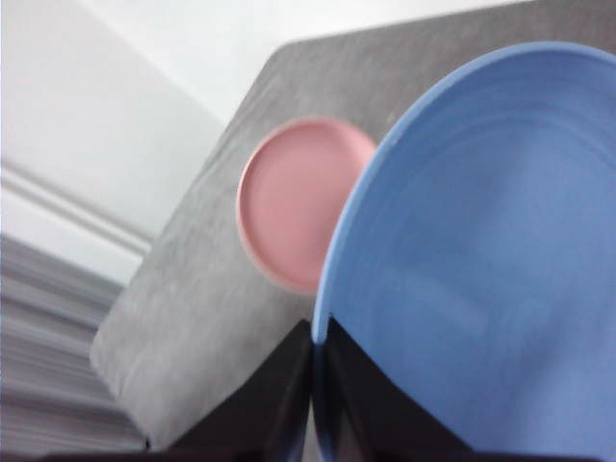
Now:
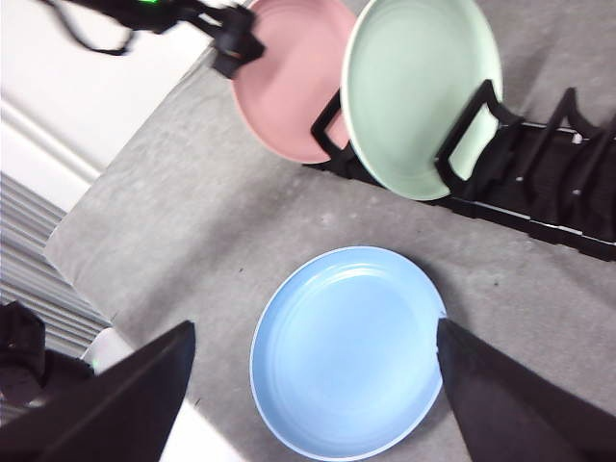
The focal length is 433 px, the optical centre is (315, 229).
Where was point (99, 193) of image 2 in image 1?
[136, 294]
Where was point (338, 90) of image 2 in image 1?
hidden
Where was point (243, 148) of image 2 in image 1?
hidden
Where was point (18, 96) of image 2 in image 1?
[56, 182]
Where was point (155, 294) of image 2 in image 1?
[195, 419]
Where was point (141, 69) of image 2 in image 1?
[168, 136]
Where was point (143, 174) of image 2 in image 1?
[175, 275]
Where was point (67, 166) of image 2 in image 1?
[109, 238]
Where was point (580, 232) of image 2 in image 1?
out of view
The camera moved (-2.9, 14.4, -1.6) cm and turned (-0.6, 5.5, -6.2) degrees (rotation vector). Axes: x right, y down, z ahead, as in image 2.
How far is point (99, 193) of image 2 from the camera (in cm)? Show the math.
Same point in image 1: (136, 294)
Lens distortion: small
With the camera's turn undone = (136, 294) rotated by (0.6, -5.5, 6.2) degrees = (79, 269)
Parallax in y = 269 - 193 = 76 px
Pixels from centre = 269 - 229 = 40 px
Depth = (focal length × move down - pixels from centre × move ahead) / parallax = (433 × 14.4 - 40 × (-1.6)) / 76 = (6235.2 - (-64)) / 76 = 6299.2 / 76 = 82.9 cm
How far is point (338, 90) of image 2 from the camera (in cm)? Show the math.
Same point in image 1: hidden, so can't triangulate
Depth by eye ≈ 54.1 cm
